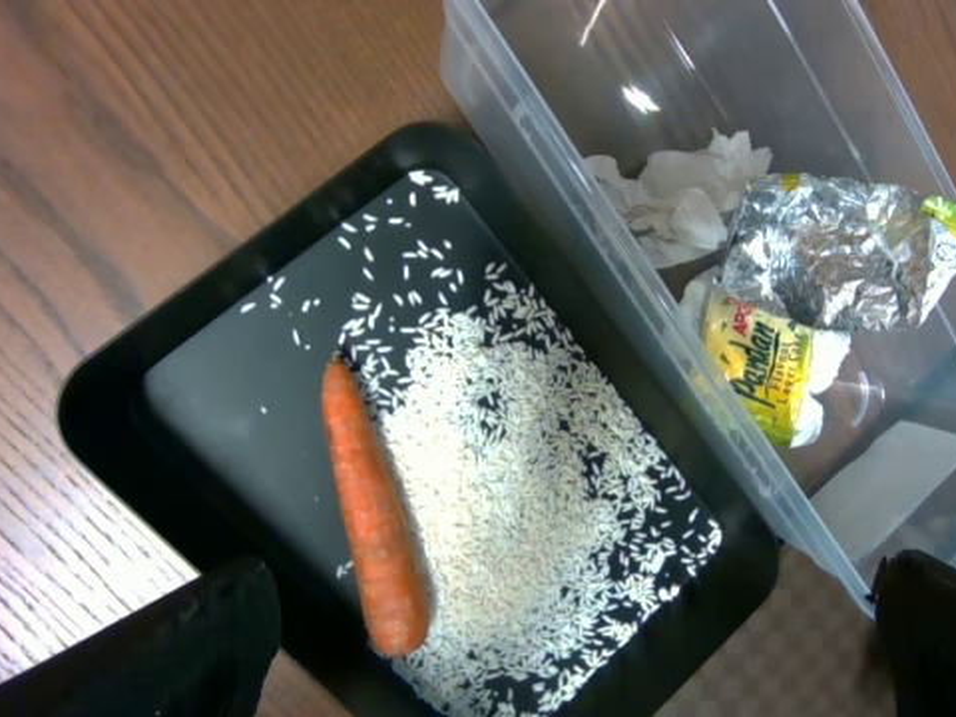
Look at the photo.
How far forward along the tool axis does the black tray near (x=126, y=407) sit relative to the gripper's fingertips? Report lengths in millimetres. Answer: About 155mm.
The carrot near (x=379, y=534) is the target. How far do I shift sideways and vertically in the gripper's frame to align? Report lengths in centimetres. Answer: Left by 8.1cm, down by 11.4cm.
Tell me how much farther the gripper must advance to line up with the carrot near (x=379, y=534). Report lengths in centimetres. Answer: About 14.1cm.
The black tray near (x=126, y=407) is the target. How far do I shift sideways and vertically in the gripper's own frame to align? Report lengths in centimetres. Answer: Left by 18.2cm, down by 6.0cm.
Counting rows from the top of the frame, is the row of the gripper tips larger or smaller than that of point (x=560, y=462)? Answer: Larger.
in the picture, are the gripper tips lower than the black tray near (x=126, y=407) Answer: Yes.
